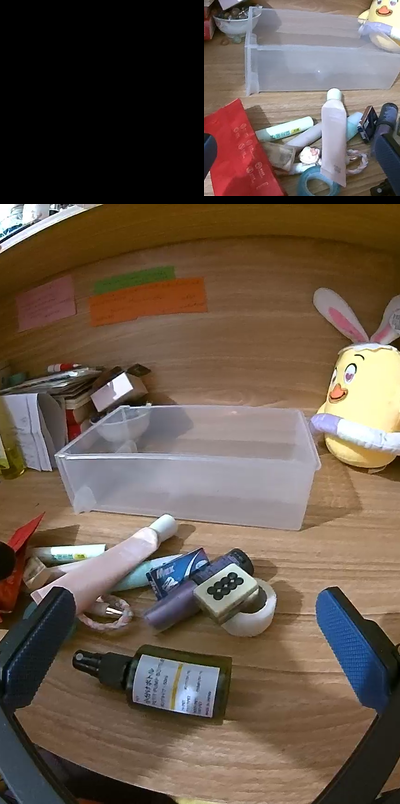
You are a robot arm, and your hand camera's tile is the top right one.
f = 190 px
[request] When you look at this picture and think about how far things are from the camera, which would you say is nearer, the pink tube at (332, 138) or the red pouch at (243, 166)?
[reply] That would be the red pouch.
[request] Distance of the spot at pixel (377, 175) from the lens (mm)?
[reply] Roughly 193 millimeters.
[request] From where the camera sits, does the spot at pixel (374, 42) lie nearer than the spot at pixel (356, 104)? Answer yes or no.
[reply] no
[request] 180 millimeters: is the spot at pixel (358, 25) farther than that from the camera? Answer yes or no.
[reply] yes
